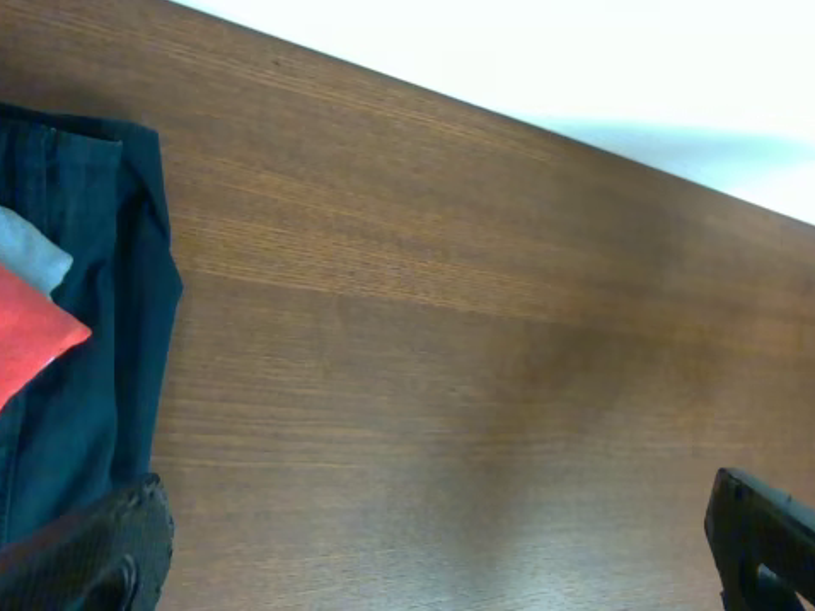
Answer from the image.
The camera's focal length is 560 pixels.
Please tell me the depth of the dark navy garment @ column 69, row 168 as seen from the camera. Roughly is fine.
Maybe 9 in.
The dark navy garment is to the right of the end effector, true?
nope
